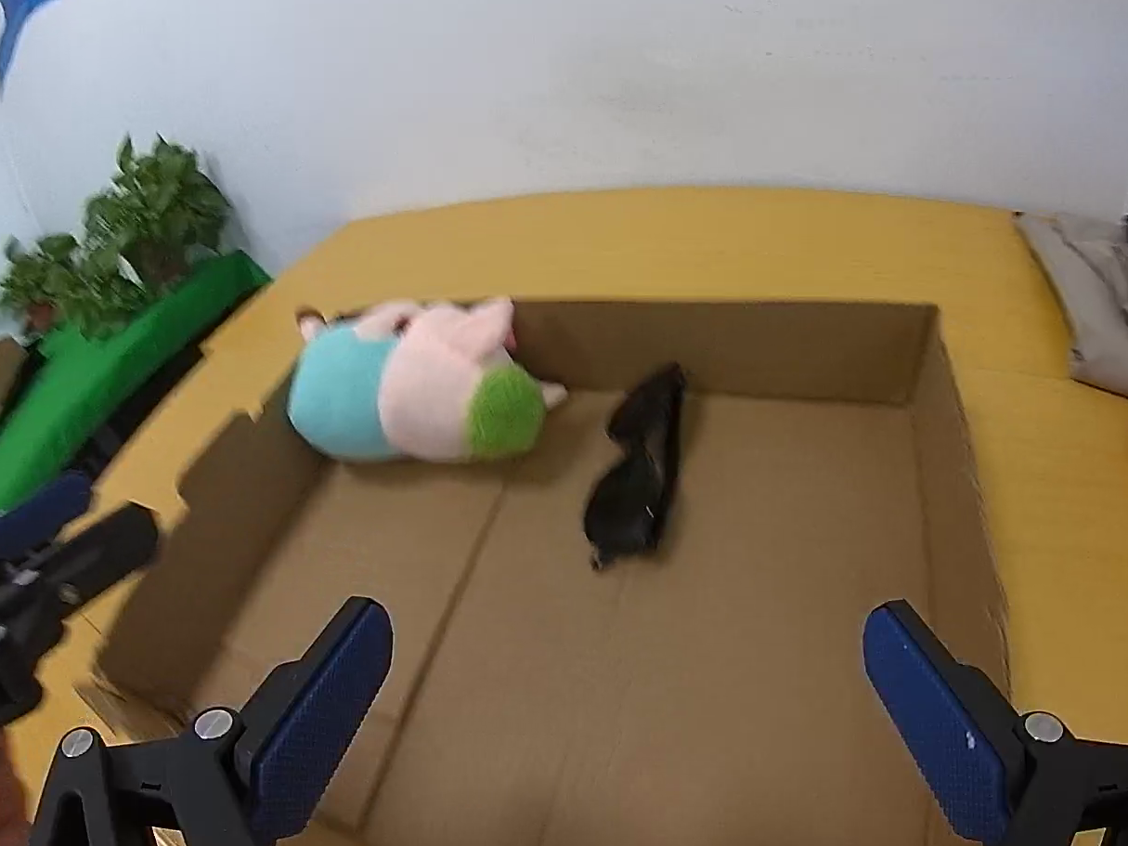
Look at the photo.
Prompt: If someone said the plant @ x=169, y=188 is to the right of the plush pig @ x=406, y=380 in this photo, would they be right?
Response: no

Prompt: In the camera view, does sliding the plush pig toward the plant mean moving it left or right?
Response: left

Prompt: If the plant and the plush pig swapped places, would the plant look bigger to the camera afterward?
Response: yes

